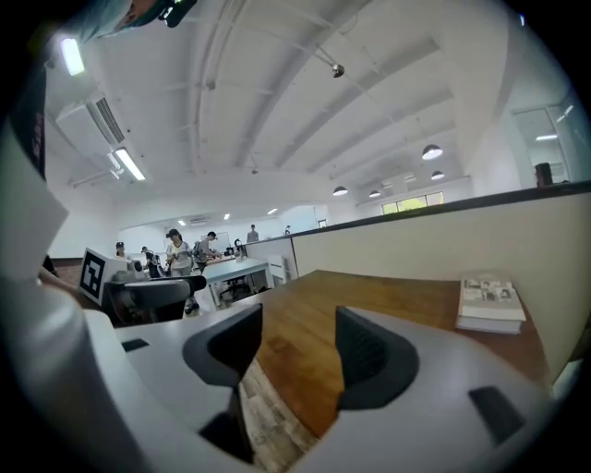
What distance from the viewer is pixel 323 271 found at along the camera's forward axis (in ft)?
2.945

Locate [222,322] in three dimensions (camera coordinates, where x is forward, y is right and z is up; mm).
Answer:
(60, -40, -45)

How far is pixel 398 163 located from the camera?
444.4 cm

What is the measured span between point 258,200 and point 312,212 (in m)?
2.241

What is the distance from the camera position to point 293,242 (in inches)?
46.38

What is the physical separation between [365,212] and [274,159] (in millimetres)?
4381

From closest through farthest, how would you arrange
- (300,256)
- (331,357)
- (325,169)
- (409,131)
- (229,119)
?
(331,357) < (300,256) < (229,119) < (409,131) < (325,169)

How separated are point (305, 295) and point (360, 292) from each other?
0.242 metres

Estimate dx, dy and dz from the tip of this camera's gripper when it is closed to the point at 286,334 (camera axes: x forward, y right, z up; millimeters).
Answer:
(246, -26, -229)

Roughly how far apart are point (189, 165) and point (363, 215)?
6585 millimetres

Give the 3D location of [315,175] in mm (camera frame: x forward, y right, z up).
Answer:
(5274, 686, 2486)

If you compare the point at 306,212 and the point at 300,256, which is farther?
the point at 306,212

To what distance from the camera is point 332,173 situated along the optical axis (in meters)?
5.413

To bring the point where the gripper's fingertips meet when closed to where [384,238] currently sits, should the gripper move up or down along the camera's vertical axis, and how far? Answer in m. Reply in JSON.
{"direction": "up", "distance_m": 0.045}

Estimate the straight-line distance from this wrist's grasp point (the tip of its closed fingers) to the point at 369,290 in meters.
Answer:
0.519

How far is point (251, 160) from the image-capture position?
12.337 ft

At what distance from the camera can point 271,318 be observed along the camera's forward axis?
45.4 cm

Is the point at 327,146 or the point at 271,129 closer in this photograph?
the point at 271,129

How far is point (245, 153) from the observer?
339.0 centimetres

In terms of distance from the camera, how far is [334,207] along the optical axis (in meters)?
5.627

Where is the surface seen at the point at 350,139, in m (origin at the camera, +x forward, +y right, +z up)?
(3.679, 1.630, 3.036)

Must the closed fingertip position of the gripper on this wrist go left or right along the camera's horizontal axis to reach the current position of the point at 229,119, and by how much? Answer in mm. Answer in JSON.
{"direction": "left", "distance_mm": 1413}

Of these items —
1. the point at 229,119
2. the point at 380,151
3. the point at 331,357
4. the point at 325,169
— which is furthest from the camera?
the point at 325,169

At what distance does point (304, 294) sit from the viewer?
0.613 m

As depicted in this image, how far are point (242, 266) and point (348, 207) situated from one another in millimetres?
5378

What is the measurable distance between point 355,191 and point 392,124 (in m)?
3.383

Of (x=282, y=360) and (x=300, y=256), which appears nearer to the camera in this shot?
(x=282, y=360)
